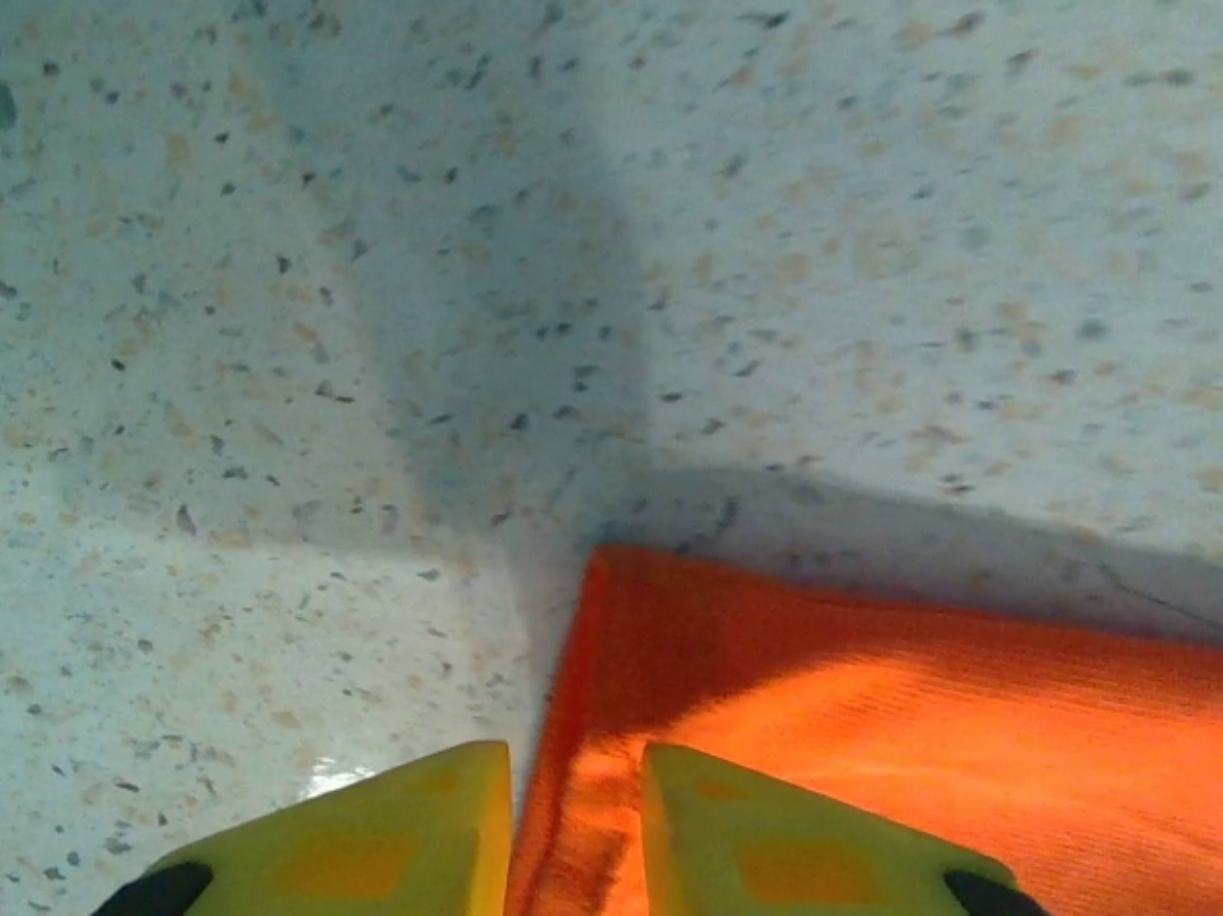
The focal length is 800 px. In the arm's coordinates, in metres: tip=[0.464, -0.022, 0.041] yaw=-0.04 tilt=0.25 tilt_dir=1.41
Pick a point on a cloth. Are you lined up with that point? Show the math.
Cloth: pixel (896, 719)
Going straight down, the gripper lands at: (571, 688)
Offset right in the picture ≈ 0.046 m
Offset up in the picture ≈ -0.003 m
Picture right, in the arm's axes = (cos(yaw), sin(yaw)) = (cos(-0.04), sin(-0.04)) = (0.999, -0.040)
Picture up, in the arm's axes = (-sin(yaw), cos(yaw)) = (0.040, 0.999)
Move = offset right · picture right + offset up · picture up = 0.046 · (0.999, -0.040) + (-0.003) · (0.040, 0.999) = (0.046, -0.005) m
Goal = tip + move = (0.464, -0.022) + (0.046, -0.005) = (0.510, -0.027) m
Distance to move = √(0.046² + (-0.005)²) = 0.046 m
Lined up (within 0.02 m)? 0.046 ≥ 0.02, so no
